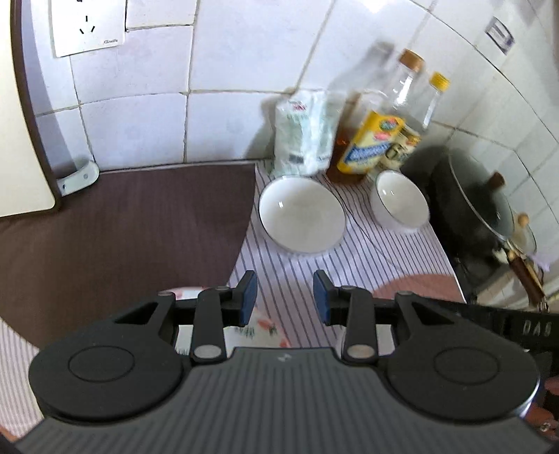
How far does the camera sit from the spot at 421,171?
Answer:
The depth of the spot at 421,171 is 66.1 centimeters.
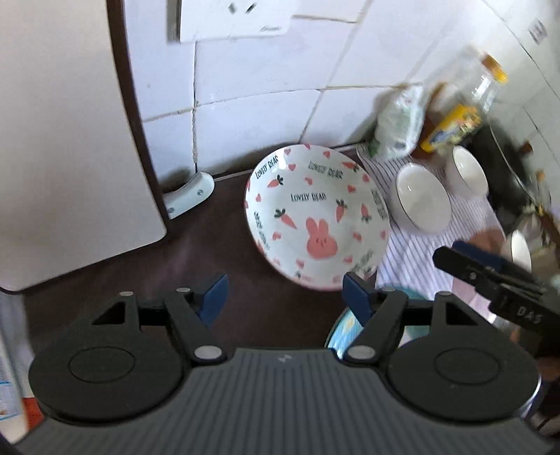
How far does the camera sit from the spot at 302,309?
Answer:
The depth of the spot at 302,309 is 30.2 centimeters.
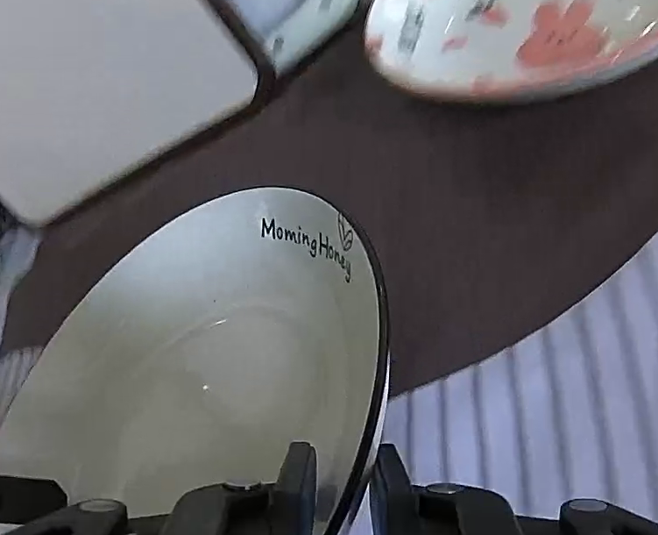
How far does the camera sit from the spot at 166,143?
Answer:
The depth of the spot at 166,143 is 42.6 centimeters.
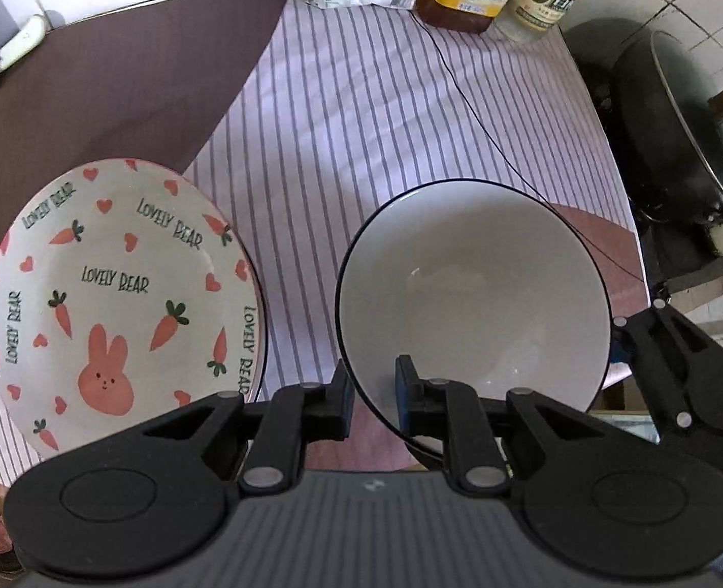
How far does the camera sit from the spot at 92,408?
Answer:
The depth of the spot at 92,408 is 19.2 centimeters.
